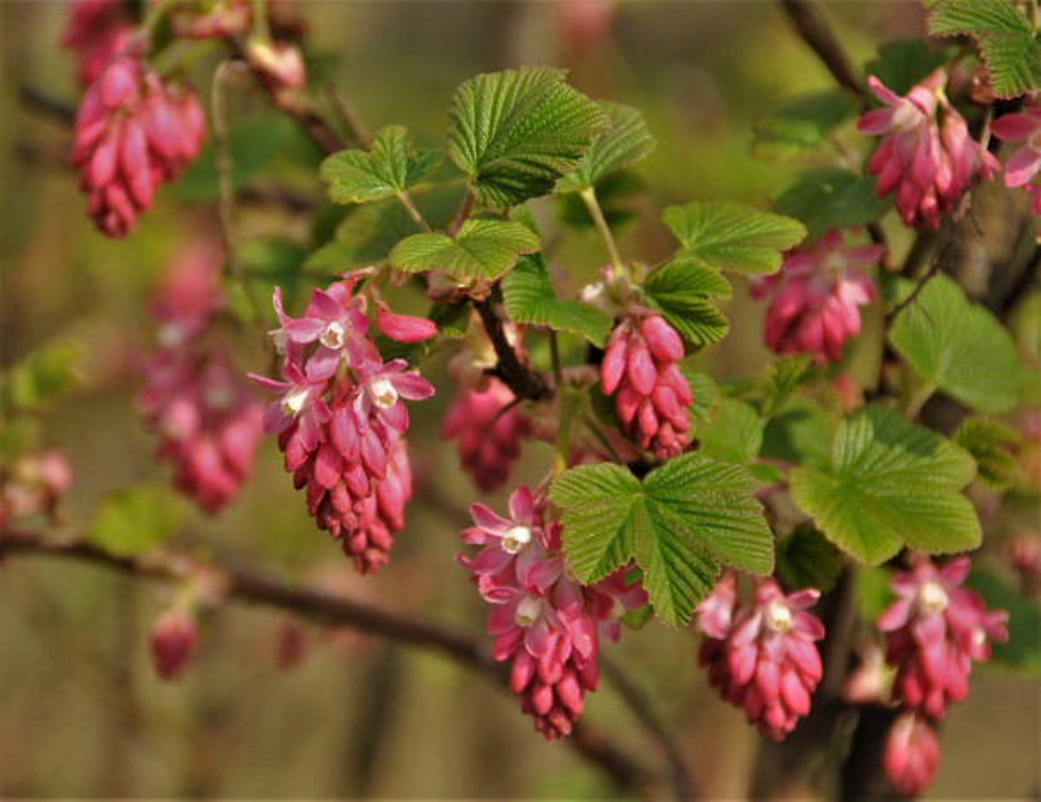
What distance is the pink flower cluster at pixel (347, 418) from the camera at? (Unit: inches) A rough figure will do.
11 inches.
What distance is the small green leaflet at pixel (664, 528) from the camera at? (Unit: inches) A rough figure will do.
11 inches.
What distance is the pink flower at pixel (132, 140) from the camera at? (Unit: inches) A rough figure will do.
15 inches.
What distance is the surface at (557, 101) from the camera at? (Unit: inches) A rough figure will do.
12 inches.
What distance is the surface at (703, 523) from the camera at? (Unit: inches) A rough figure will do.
11 inches.
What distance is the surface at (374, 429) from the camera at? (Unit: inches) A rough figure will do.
11 inches.
